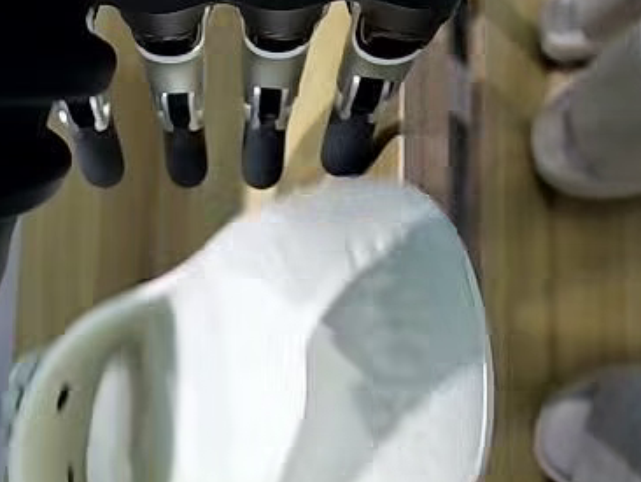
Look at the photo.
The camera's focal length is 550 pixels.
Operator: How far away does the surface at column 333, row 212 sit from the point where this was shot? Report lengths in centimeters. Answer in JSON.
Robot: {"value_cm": 15.0}
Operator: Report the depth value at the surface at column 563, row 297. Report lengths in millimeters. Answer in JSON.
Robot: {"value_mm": 414}
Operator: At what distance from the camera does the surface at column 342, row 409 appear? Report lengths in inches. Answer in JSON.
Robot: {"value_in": 5.2}
